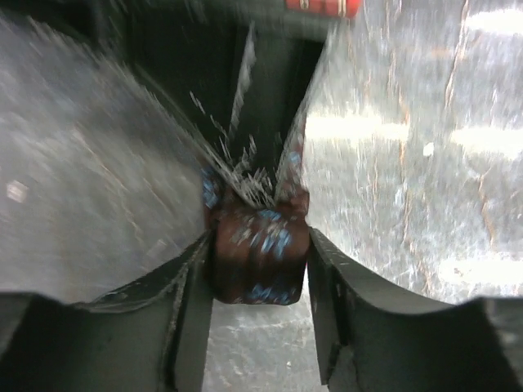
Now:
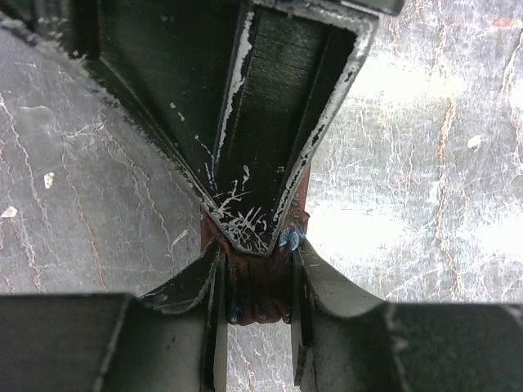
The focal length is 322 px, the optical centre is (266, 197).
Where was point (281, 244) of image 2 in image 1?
moved
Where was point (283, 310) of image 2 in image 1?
moved
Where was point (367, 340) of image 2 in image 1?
on the gripper
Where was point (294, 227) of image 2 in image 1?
moved
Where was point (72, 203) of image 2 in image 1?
[40, 215]
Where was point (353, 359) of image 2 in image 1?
on the gripper
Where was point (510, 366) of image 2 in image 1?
on the gripper
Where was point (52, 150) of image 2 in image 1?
[22, 159]
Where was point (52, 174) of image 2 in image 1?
[20, 184]
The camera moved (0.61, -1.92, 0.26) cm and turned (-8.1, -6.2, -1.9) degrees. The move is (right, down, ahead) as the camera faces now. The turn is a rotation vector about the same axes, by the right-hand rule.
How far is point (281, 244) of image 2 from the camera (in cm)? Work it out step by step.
Match in image 1: it moved, so can't triangulate
Depth ≈ 11.7 cm
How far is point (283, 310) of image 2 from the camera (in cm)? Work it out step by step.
Match in image 1: it moved, so can't triangulate
Depth ≈ 12.1 cm
